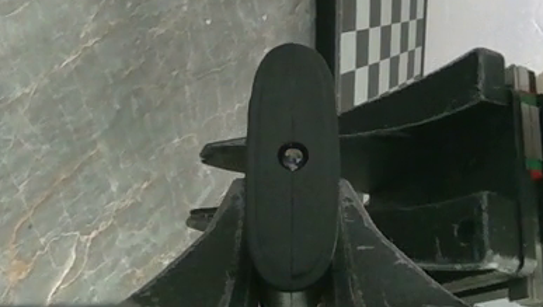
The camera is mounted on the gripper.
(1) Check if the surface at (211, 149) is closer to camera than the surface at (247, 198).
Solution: no
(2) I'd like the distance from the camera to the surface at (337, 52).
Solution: 20.2 inches
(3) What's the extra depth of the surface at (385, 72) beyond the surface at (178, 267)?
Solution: 21.5 inches
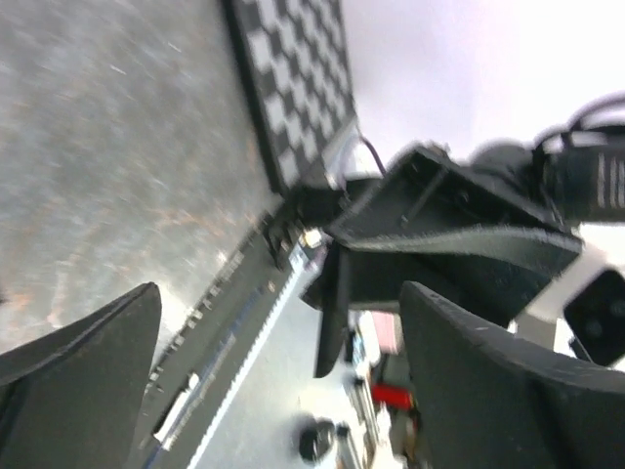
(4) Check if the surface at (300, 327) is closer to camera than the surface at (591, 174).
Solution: no
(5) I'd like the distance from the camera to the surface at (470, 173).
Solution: 9.0 inches
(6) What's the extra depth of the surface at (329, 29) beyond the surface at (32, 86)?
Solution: 15.1 inches
